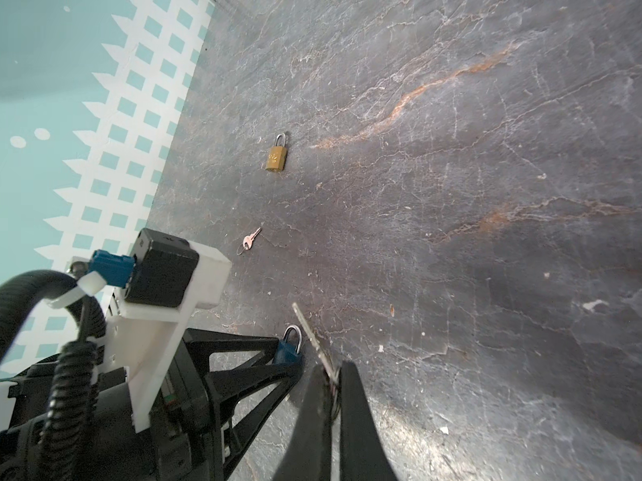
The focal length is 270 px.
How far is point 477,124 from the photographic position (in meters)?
0.17

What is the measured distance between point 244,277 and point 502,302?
0.829 feet

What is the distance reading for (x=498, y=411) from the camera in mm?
134

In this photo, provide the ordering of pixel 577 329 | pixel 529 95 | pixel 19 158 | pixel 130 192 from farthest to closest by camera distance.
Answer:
pixel 130 192 > pixel 19 158 > pixel 529 95 > pixel 577 329

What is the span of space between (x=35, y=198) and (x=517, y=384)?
815mm

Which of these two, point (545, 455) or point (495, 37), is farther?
point (495, 37)

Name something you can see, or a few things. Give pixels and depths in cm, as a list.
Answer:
- small brass-coloured padlock (277, 156): 29.9 cm

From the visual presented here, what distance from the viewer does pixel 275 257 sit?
0.28 m

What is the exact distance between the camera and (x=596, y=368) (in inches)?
4.44

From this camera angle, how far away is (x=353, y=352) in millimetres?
198

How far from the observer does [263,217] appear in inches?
12.29

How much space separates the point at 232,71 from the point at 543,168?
1.587 ft

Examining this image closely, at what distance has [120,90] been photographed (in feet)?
2.01

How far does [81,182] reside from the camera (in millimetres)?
610

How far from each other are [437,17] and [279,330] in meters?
0.28

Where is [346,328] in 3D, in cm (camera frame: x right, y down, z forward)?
(2.0, 6.2, 20.7)

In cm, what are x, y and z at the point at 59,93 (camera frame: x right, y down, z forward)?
(-51.7, -27.5, 55.6)

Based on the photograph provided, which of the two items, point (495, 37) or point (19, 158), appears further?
point (19, 158)
